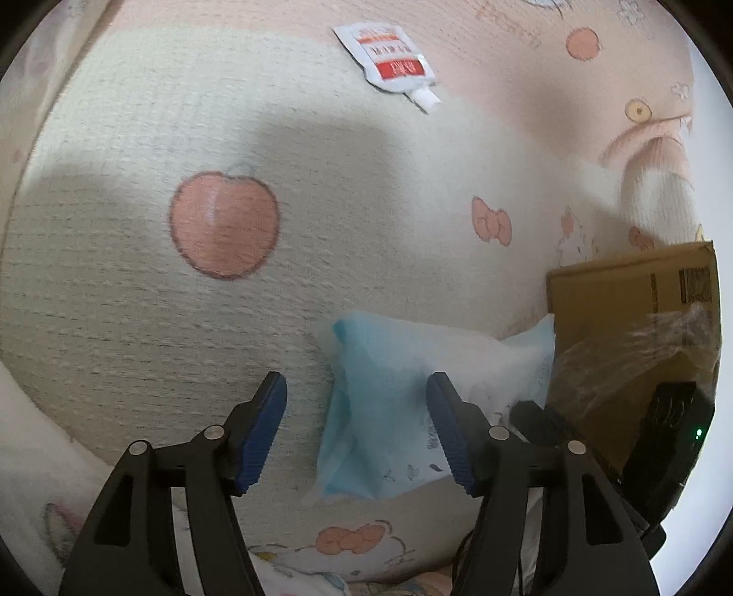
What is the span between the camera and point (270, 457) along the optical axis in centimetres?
12.3

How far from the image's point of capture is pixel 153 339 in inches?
4.02

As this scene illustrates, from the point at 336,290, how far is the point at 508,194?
195mm

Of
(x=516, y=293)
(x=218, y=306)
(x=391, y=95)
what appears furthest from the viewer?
(x=516, y=293)

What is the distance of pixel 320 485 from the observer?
0.13 metres

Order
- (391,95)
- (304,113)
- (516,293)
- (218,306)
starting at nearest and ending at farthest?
1. (218,306)
2. (304,113)
3. (391,95)
4. (516,293)

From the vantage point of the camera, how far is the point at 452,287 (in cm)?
18.2

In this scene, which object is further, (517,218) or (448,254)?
(517,218)

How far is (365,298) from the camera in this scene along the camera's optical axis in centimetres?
15.2

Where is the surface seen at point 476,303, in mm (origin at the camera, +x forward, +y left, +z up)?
(192, -83, 2)

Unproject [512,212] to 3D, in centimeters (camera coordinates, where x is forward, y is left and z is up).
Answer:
(22.4, -14.0, 8.6)

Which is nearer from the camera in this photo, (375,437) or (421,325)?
(375,437)

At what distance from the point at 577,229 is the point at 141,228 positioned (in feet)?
1.56

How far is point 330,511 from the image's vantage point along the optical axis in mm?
135

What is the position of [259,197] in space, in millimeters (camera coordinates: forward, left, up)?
(128, 51, 54)

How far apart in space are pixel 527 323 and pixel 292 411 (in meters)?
0.21

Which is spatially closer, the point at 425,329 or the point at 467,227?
the point at 425,329

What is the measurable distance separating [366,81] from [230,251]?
0.513 feet

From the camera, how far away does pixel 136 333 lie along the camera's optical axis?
3.87 inches

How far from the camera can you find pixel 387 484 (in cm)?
13.0

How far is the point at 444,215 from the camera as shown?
183mm

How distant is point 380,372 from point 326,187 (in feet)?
0.33

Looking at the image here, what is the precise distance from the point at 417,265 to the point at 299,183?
0.275 ft
